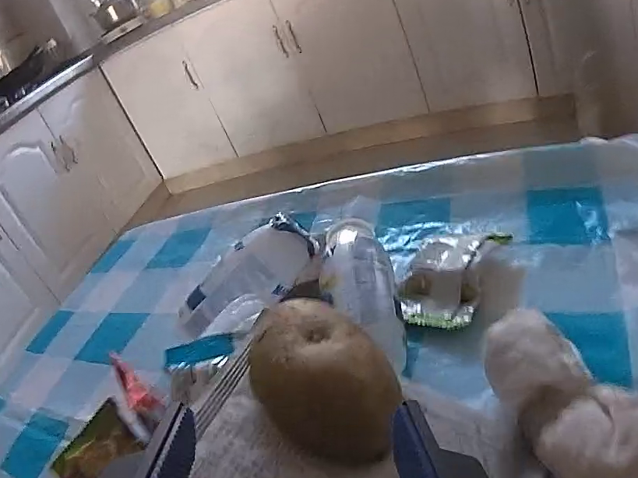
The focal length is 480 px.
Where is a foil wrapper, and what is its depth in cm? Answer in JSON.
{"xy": [445, 276], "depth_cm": 26.2}
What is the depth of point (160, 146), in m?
2.012
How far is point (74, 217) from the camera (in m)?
1.710
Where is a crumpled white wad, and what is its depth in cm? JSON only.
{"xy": [585, 409], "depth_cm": 14.9}
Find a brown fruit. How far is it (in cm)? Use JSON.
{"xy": [324, 393], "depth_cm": 17.0}
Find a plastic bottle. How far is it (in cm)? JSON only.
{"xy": [359, 276], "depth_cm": 24.3}
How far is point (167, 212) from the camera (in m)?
2.051
